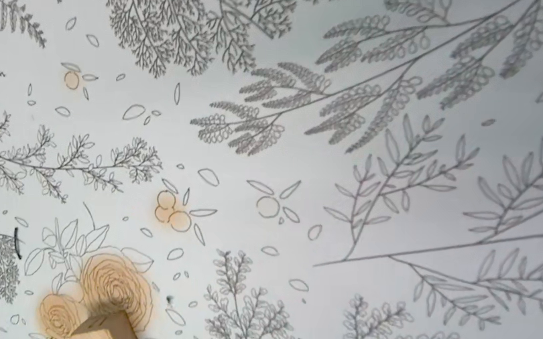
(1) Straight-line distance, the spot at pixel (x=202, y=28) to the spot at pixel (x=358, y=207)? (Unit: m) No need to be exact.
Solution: Roughly 0.08 metres.
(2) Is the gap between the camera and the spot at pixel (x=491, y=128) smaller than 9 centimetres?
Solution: no
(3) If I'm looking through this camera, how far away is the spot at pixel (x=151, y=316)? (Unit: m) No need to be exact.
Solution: About 0.20 metres from the camera.
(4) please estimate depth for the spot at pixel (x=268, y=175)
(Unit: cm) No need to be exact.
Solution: 17 centimetres or so.
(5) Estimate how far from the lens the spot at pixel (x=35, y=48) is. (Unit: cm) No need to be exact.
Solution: Maybe 18 centimetres.
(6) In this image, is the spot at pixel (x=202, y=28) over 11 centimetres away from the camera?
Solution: yes
